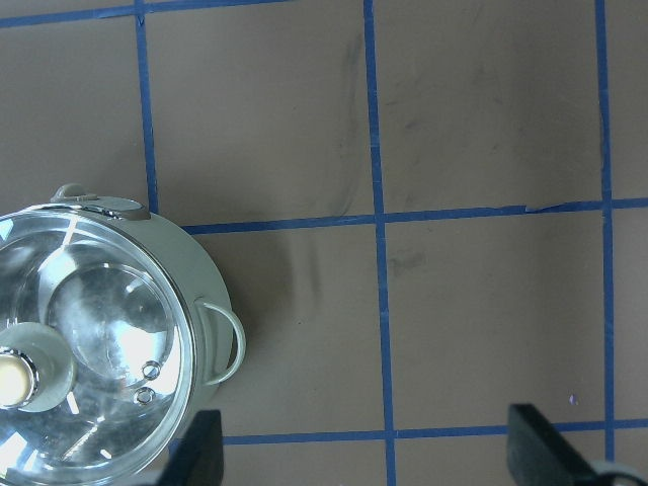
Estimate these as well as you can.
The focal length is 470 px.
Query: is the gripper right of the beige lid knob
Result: Yes
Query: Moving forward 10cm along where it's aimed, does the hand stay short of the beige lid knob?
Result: Yes
